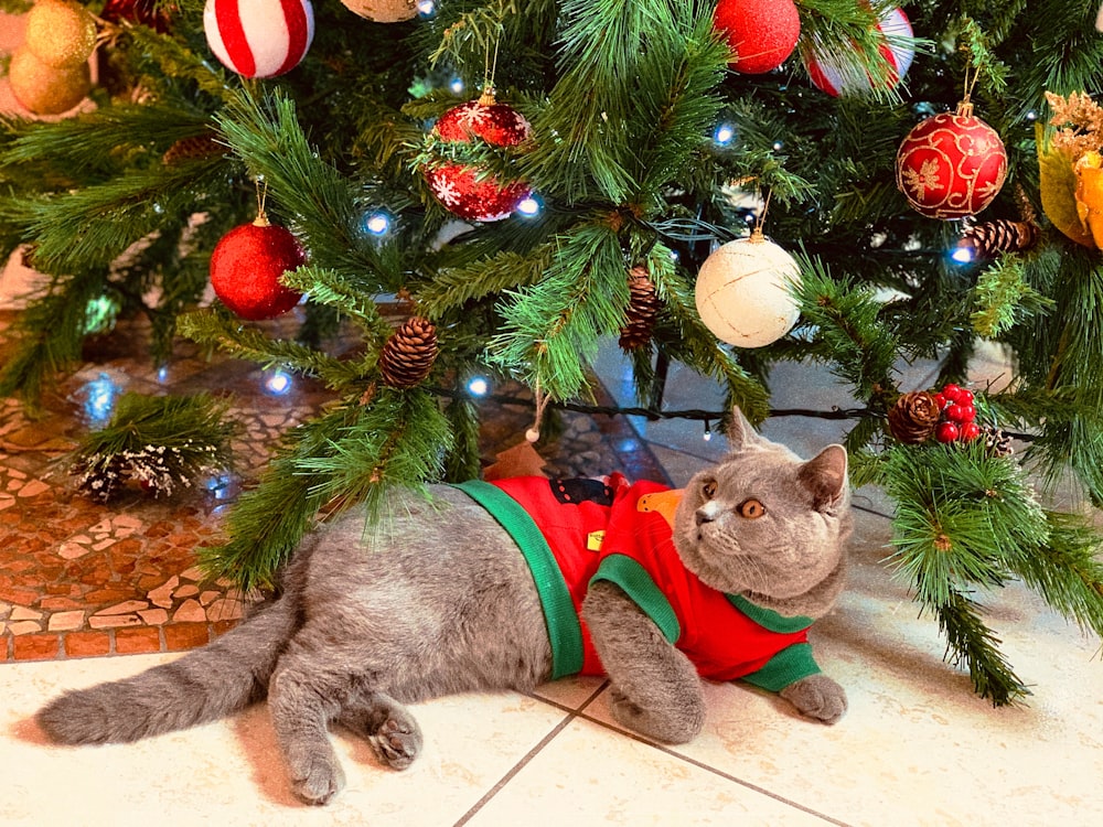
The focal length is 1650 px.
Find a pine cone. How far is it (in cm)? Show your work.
Position in the image: (640, 310)
Endpoints: (633, 350), (644, 267)
Apparent size = sqrt((644 - 633)**2 + (350 - 267)**2) = 84 px
Physical size ~ 5.9 cm
Distance from the camera = focal length * physical size / apparent size = 1650 * 5.9 / 84 = 115.9 cm
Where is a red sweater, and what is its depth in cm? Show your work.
Position in the image: (644, 573)
Endpoints: (462, 484), (806, 676)
Apparent size = sqrt((806 - 462)**2 + (676 - 484)**2) = 394 px
Physical size ~ 28.3 cm
Distance from the camera = focal length * physical size / apparent size = 1650 * 28.3 / 394 = 118.5 cm
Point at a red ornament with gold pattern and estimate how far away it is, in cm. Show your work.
Position in the image: (472, 180)
Endpoints: (471, 219), (488, 88)
Apparent size = sqrt((488 - 471)**2 + (219 - 88)**2) = 132 px
Physical size ~ 8.8 cm
Distance from the camera = focal length * physical size / apparent size = 1650 * 8.8 / 132 = 110.0 cm
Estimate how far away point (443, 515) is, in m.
1.183
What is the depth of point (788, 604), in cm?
114.9
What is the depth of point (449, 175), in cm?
108.4
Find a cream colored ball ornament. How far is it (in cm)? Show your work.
Position in the image: (748, 292)
Endpoints: (742, 346), (756, 231)
Apparent size = sqrt((756 - 742)**2 + (346 - 231)**2) = 116 px
Physical size ~ 7.8 cm
Distance from the camera = focal length * physical size / apparent size = 1650 * 7.8 / 116 = 110.9 cm
